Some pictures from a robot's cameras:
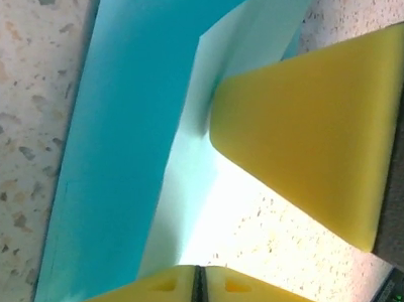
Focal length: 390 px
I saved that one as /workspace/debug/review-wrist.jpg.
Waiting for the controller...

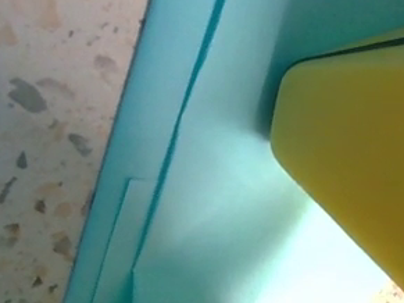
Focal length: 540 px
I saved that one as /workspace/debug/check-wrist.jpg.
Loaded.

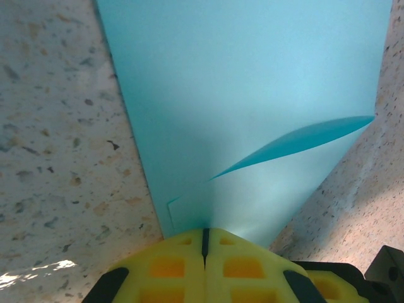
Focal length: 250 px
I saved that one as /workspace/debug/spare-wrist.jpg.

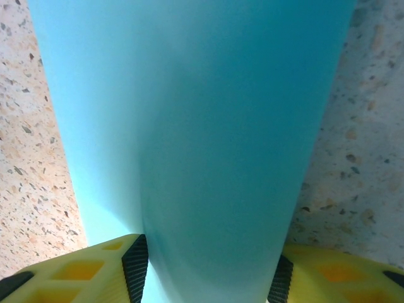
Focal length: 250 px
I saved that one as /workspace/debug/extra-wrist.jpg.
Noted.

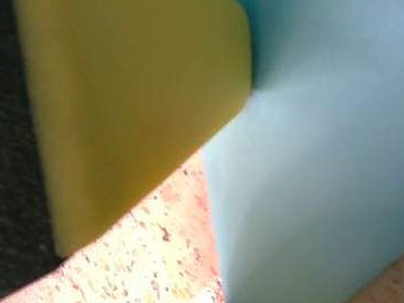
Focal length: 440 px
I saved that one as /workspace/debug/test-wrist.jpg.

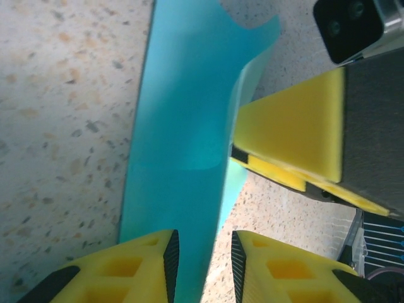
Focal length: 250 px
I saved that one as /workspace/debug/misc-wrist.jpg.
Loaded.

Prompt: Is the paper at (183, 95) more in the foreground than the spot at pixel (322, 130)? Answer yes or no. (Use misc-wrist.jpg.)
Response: No.

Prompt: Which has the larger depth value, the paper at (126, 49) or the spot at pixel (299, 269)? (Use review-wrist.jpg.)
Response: The spot at pixel (299, 269) is the more distant one.

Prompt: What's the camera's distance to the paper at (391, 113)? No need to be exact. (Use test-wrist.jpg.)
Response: 57 mm, roughly.

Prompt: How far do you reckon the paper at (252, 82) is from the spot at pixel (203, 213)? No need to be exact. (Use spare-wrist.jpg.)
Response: That's roughly 48 mm.

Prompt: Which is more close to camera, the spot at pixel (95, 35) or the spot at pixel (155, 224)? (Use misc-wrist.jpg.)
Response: It's the spot at pixel (95, 35).

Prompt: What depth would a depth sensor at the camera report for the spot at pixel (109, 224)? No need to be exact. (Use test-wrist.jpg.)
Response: The camera is 45 mm from the spot at pixel (109, 224).

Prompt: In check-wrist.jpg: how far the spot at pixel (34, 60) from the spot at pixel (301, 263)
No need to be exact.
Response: Straight line: 66 mm.

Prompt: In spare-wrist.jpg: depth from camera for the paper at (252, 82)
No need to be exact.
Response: Roughly 74 mm.

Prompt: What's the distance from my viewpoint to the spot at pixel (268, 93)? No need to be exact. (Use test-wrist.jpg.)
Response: It's about 70 mm away.

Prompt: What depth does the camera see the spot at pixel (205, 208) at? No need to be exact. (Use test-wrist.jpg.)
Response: It's 88 mm away.

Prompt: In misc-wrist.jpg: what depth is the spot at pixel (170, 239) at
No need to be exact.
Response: I'd say 79 mm.

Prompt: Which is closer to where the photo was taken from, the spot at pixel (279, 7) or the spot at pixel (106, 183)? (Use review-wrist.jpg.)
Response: Pretty sure it's the spot at pixel (106, 183).

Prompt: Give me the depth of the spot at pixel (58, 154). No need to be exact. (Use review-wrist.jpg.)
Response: Roughly 85 mm from the viewpoint.

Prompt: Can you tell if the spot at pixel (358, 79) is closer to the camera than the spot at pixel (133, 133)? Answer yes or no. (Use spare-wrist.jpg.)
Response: No.

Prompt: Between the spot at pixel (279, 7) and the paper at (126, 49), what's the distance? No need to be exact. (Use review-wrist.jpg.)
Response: About 71 mm, straight-line.

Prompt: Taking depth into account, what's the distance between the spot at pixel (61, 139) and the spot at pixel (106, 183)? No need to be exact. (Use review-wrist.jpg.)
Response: Straight line: 18 mm.

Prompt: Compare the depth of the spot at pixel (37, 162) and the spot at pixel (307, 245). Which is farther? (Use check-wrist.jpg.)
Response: I'd go with the spot at pixel (307, 245).

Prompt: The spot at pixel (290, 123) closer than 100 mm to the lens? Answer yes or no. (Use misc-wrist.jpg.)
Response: Yes.

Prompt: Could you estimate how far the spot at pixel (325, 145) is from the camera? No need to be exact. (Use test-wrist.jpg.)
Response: 65 mm or so.

